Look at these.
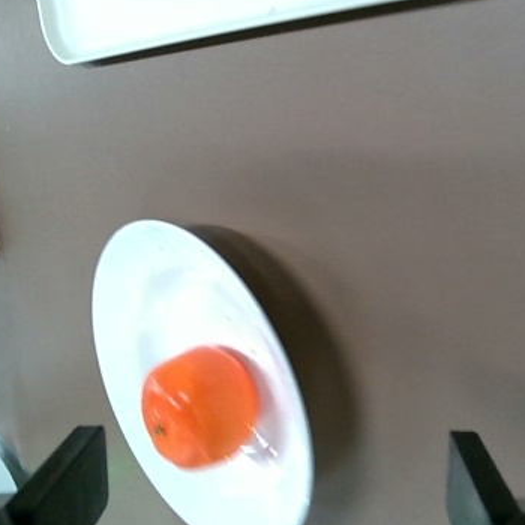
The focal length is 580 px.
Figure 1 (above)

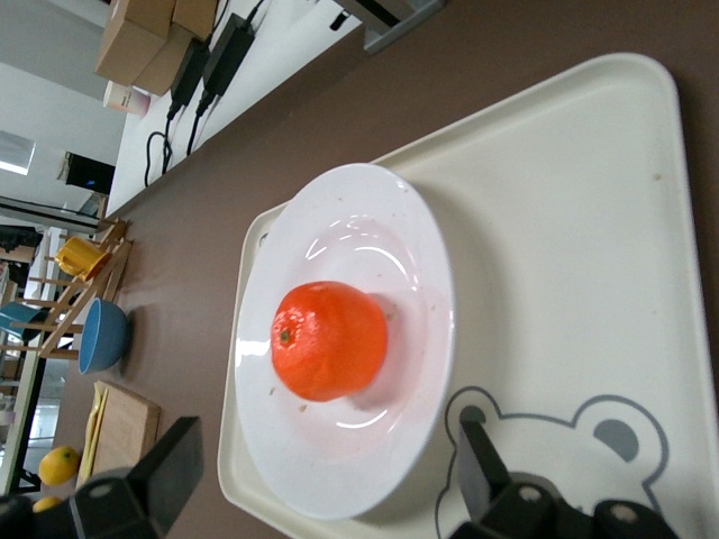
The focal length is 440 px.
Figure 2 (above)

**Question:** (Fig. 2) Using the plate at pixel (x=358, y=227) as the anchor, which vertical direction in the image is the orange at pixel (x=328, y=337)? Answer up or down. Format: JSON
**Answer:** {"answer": "down"}

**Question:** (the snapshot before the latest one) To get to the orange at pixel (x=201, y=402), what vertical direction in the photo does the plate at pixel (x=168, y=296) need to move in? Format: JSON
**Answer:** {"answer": "down"}

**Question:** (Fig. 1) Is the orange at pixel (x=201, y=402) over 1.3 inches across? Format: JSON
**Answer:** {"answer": true}

